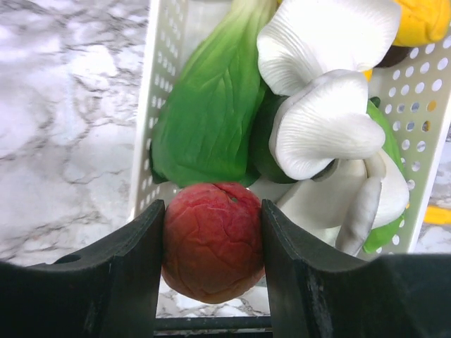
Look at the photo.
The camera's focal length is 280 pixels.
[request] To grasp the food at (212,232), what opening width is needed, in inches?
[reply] 1.7in
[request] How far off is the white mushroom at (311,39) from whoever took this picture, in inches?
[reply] 6.1in
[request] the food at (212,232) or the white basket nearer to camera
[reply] the food
